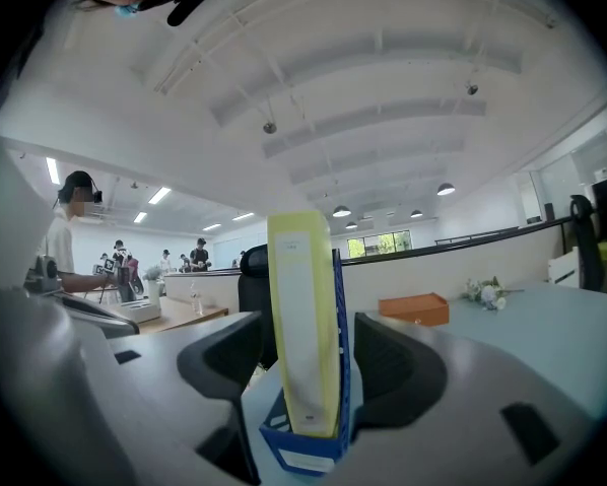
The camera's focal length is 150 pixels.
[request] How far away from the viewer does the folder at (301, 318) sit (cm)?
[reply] It's 10.2 centimeters away.
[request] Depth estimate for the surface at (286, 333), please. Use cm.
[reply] Approximately 10.8 centimeters.
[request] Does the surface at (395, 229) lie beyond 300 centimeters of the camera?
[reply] yep
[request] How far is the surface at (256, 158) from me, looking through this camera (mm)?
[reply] Its depth is about 3399 millimeters.
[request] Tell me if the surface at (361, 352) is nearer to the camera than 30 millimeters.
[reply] nope
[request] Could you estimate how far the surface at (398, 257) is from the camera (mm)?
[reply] 635 millimeters from the camera.
